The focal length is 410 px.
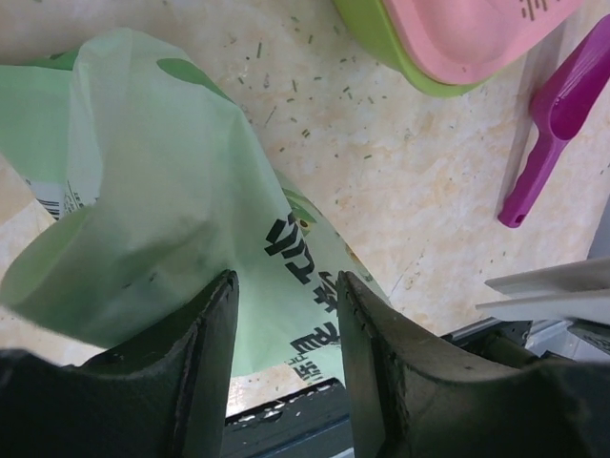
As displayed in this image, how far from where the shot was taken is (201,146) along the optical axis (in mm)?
129

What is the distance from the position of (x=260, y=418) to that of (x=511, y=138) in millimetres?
411

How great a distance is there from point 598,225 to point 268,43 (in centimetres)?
64.7

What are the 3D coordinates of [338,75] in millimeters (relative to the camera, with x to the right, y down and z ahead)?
(26, -121, 327)

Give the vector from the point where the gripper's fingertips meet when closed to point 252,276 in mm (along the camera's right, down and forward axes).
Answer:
(-13, -2, 4)

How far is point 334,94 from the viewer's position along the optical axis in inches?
13.03

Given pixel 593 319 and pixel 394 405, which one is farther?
pixel 593 319

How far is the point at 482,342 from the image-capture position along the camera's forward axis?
0.608m

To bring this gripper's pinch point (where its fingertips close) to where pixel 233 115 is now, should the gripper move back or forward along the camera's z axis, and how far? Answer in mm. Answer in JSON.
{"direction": "back", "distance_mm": 19}

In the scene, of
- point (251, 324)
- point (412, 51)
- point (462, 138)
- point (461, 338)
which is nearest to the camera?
point (251, 324)

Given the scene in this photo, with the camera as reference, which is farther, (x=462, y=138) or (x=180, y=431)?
(x=462, y=138)

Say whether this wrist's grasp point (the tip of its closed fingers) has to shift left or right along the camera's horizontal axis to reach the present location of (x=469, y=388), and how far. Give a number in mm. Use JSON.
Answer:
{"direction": "right", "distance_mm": 24}

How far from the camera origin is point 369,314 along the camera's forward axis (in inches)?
4.04

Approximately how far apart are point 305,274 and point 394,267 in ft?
1.029

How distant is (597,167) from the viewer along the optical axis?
0.605m

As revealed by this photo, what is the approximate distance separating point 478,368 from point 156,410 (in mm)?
51

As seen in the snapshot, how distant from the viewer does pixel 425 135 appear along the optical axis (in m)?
0.401

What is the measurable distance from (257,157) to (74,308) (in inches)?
2.77

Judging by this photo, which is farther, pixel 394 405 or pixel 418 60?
pixel 418 60

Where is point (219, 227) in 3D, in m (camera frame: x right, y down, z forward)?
(-0.029, -0.001, 0.140)

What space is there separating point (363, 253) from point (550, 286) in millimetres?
231

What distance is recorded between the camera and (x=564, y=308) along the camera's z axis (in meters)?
0.181

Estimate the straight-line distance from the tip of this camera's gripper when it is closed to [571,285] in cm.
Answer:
12.2

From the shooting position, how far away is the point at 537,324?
0.679 metres

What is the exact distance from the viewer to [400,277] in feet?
1.508

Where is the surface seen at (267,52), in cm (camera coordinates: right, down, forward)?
(-2.7, -12.5, 29.0)

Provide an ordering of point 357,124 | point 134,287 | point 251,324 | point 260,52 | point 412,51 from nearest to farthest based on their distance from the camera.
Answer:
point 134,287 < point 251,324 < point 412,51 < point 260,52 < point 357,124
